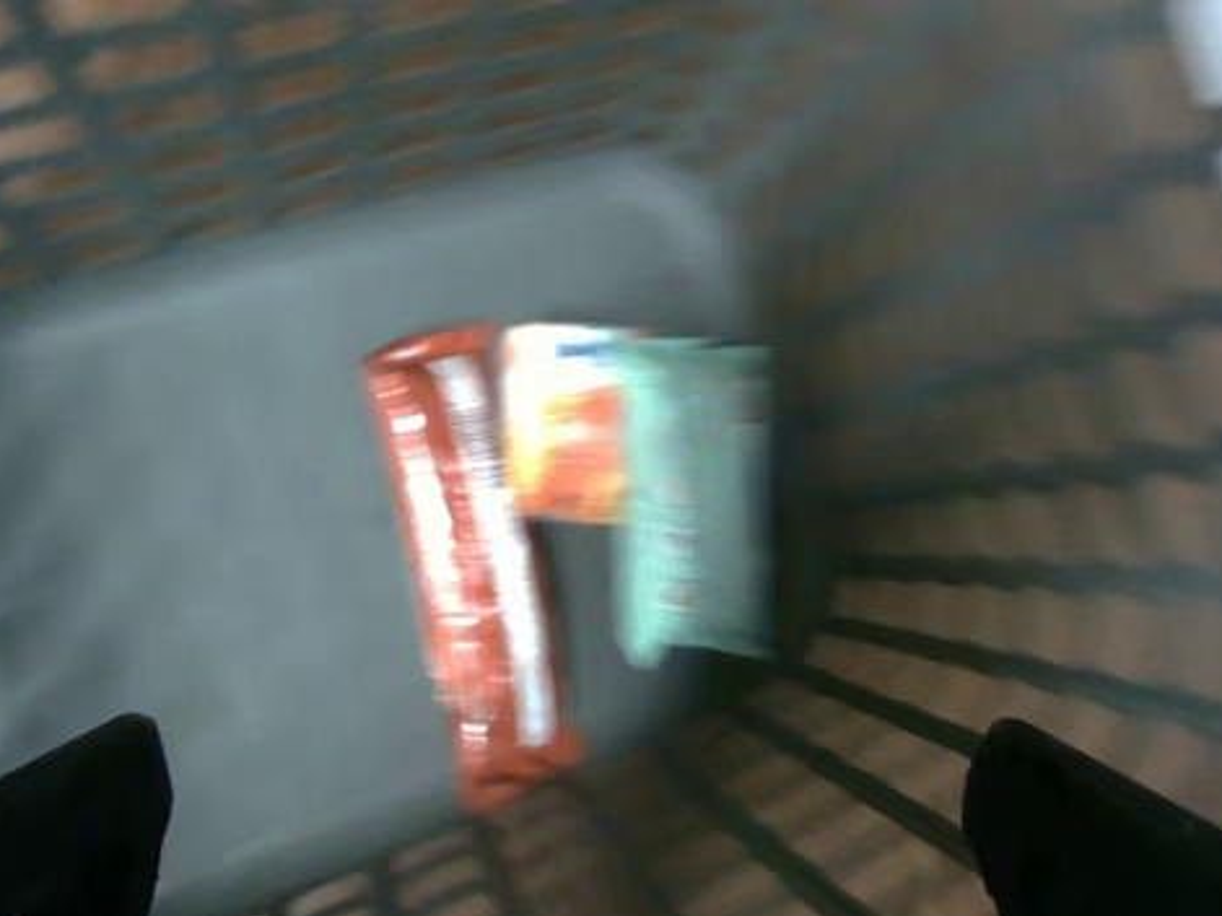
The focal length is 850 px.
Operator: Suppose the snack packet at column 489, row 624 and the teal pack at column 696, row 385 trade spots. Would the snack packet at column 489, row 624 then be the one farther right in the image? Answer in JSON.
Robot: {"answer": "yes"}
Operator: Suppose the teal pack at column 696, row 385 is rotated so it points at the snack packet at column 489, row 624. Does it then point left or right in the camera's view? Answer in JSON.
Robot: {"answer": "left"}
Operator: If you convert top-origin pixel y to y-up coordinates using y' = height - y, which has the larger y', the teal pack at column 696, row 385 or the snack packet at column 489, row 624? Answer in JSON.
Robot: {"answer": "the teal pack"}
